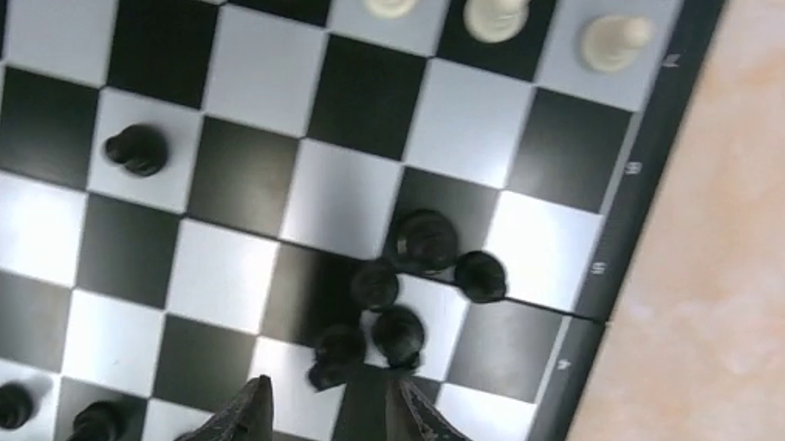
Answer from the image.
(1) Where would you grab the black pawn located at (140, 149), its left or right side, to pull it out toward the nearest side edge of the image?
Solution: Left.
(2) To tow the black pawn further from the centre of the photo, which side of it should the rope be tied to, right or left?
Solution: Left.
(3) Which vertical line of a 3x3 composition grid lies closer to the board located at (10, 256): right or left?
Solution: Left.
